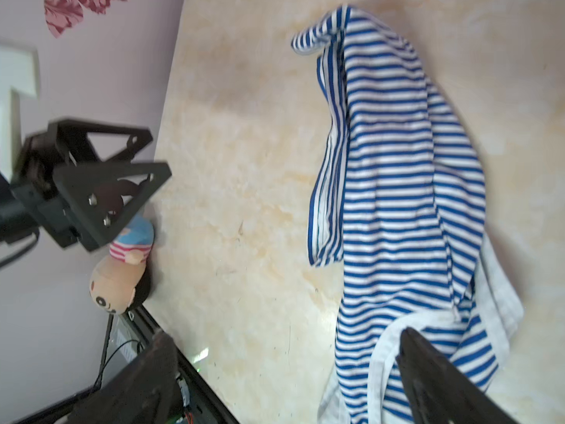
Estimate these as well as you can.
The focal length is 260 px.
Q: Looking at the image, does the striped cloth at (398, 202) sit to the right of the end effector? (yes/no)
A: yes
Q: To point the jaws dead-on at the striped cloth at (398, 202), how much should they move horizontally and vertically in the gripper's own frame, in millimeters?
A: right 100 millimeters, down 20 millimeters
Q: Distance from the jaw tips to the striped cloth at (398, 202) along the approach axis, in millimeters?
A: around 153 millimeters
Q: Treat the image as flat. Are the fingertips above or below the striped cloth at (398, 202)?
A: below
